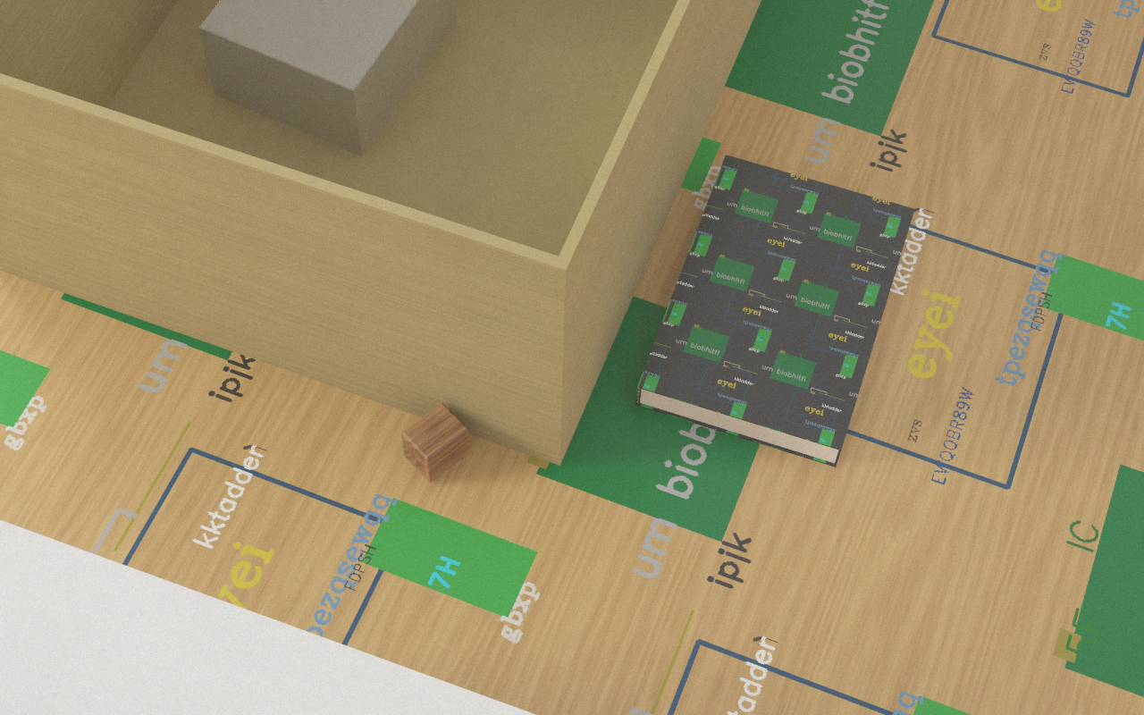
Compute the depth of the spot at pixel (178, 2) in camera coordinates.
1) 130 cm
2) 250 cm
1) 130 cm

For the spot at pixel (945, 643) and the spot at pixel (349, 150), whose distance to the camera is larger?
1) the spot at pixel (349, 150)
2) the spot at pixel (945, 643)
1) the spot at pixel (349, 150)

What's the range from the camera to the block near (435, 442)?
1) 201 cm
2) 108 cm
2) 108 cm

the depth at the spot at pixel (574, 247)?
1) 46 cm
2) 375 cm
3) 187 cm
4) 93 cm
4) 93 cm

Q: distance between the book near (776, 310) and the block near (435, 442)?
1) 16 cm
2) 51 cm
3) 35 cm
4) 24 cm
4) 24 cm

